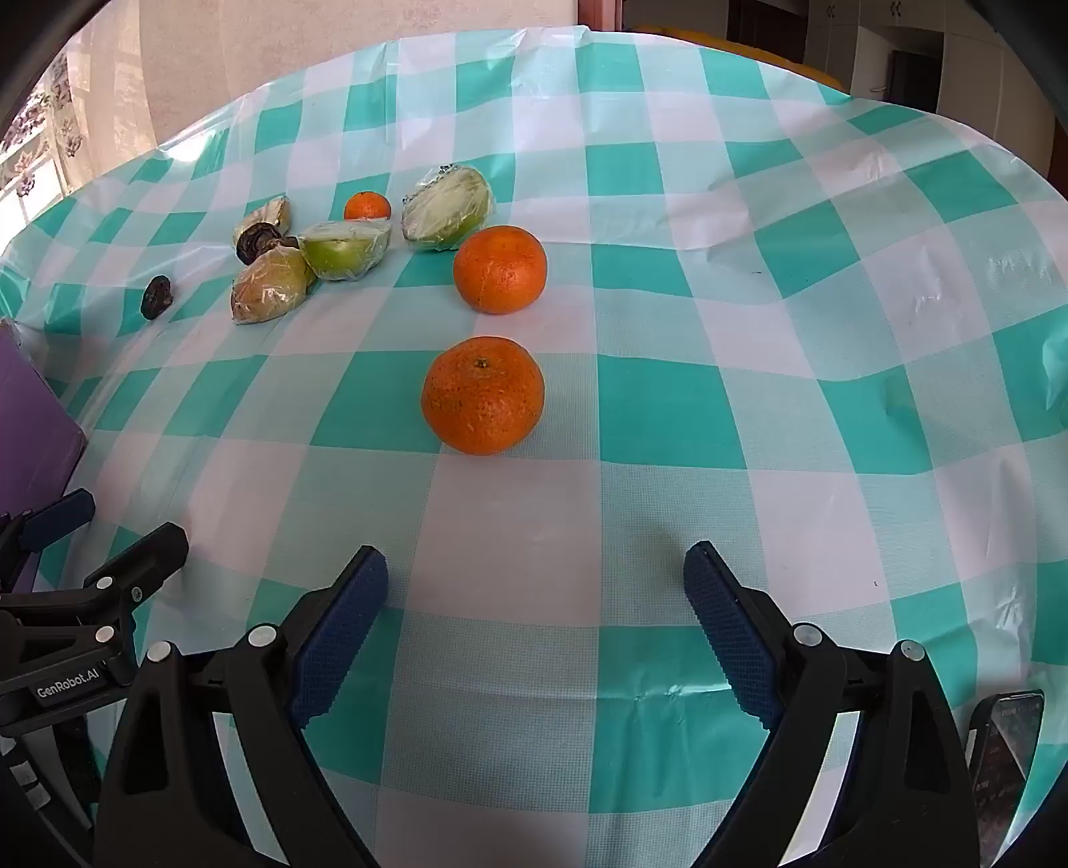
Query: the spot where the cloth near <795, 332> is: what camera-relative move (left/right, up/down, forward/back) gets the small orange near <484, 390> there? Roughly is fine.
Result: right: 16cm, then up: 4cm, then forward: 6cm
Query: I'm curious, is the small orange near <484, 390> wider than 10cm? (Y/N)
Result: N
